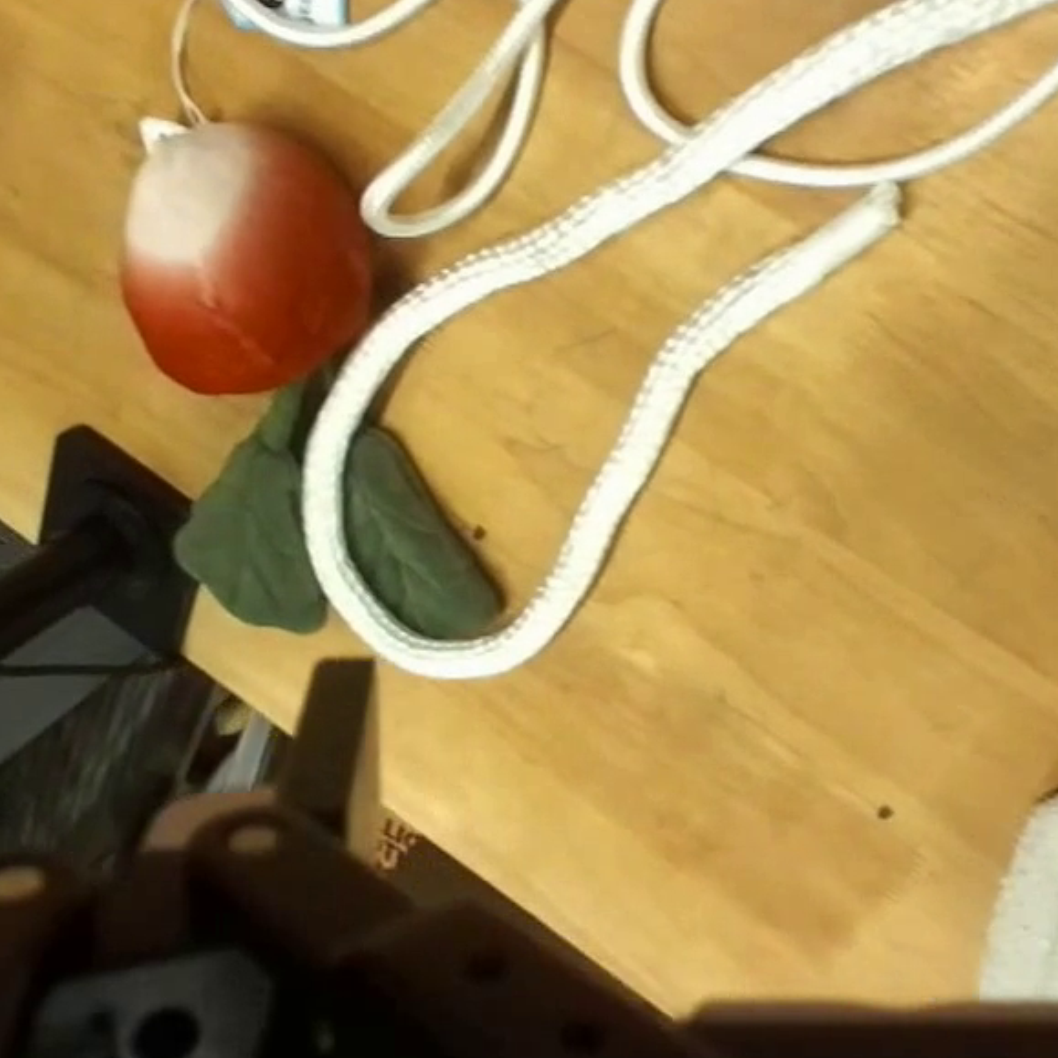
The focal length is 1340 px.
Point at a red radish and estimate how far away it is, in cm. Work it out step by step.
Pixel: (262, 267)
Opposite edges: (223, 395), (274, 127)
Size in pixels = sqrt((274 - 223)^2 + (395 - 127)^2) = 273 px
Actual size ≈ 7.9 cm
Depth = focal length * actual size / size in pixels = 1340 * 7.9 / 273 = 38.8 cm
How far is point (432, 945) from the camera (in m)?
0.093
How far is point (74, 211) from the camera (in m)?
0.490
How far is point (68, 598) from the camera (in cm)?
51.9
